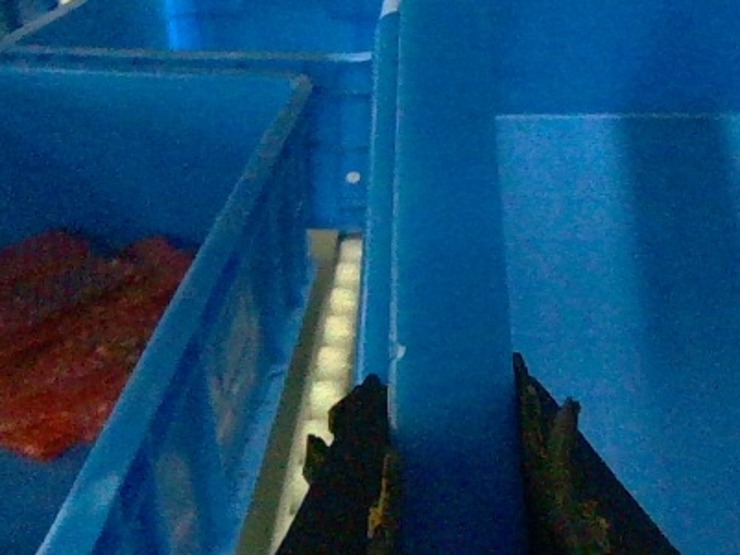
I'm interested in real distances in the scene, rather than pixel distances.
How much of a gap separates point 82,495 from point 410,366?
0.169 meters

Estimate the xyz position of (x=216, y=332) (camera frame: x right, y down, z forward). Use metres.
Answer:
(-0.069, 0.024, 0.339)

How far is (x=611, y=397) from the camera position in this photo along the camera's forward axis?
0.253m

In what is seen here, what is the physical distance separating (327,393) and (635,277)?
0.274 m

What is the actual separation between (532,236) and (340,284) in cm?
32.5

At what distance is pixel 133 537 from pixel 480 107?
203mm

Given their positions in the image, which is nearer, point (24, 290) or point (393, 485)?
point (393, 485)

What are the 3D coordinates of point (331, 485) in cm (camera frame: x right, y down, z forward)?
(-0.4, 2.1, 7.5)

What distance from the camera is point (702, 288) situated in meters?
0.277

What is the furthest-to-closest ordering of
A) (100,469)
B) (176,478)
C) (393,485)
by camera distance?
(176,478), (100,469), (393,485)

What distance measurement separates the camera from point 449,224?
104 mm

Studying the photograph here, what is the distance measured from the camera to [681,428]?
0.805ft

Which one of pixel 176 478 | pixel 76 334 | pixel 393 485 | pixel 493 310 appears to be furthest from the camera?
pixel 76 334

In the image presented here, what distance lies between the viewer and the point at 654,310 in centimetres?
27.1

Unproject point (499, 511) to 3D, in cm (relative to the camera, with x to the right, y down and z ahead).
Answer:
(1.4, 2.5, 8.2)

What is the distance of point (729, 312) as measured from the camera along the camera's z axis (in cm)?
27.0

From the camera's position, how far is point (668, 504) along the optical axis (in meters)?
0.231

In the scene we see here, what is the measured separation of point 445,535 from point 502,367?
22 millimetres

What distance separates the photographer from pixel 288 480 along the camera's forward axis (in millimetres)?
448

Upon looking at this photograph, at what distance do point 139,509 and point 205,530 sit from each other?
9.7 cm

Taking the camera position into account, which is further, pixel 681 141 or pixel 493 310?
pixel 681 141

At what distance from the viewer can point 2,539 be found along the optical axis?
405mm

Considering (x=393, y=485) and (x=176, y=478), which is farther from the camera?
(x=176, y=478)
